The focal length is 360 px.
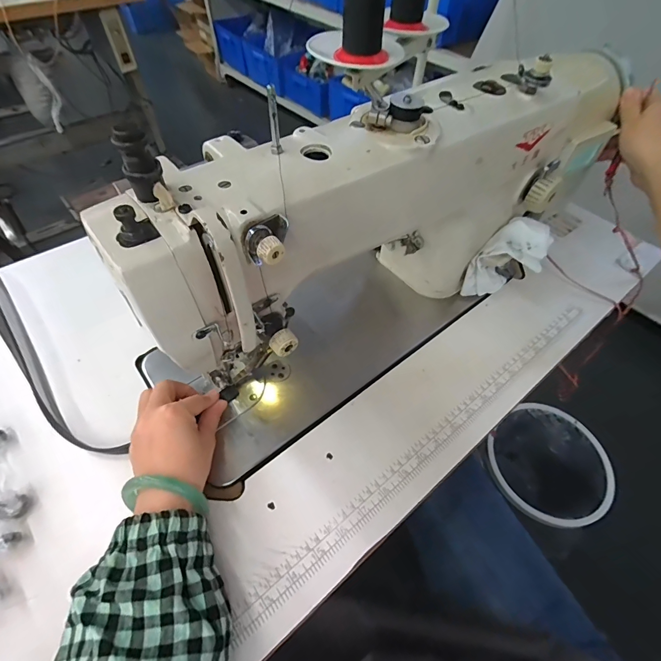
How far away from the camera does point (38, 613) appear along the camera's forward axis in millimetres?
274

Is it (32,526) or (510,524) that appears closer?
(32,526)

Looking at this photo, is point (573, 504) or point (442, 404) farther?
point (573, 504)

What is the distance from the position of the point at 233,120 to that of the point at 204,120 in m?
0.307

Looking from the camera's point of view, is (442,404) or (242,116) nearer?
(442,404)

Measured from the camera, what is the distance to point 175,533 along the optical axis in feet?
0.832

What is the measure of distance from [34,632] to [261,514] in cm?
17.6

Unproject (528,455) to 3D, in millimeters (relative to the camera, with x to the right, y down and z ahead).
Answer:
(544, 344, 998)

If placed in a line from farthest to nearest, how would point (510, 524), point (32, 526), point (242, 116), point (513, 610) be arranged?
point (242, 116)
point (510, 524)
point (513, 610)
point (32, 526)

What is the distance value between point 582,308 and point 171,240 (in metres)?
0.483

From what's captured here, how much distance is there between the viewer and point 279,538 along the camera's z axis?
0.307 m

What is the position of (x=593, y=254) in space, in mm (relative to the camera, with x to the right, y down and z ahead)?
(400, -115, 552)

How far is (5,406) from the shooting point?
14.27 inches

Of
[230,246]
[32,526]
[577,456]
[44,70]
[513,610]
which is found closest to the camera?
[230,246]

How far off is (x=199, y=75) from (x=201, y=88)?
0.068 meters

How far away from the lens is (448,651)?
1.276 ft

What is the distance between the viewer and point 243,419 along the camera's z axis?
364mm

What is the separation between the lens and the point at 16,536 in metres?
0.291

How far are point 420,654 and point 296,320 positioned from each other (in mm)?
393

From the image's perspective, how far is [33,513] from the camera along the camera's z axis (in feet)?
1.018

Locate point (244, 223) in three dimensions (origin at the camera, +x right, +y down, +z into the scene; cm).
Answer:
(-4.9, -6.1, 20.7)

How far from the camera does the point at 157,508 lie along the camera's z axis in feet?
0.875

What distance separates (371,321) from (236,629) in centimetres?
32.6
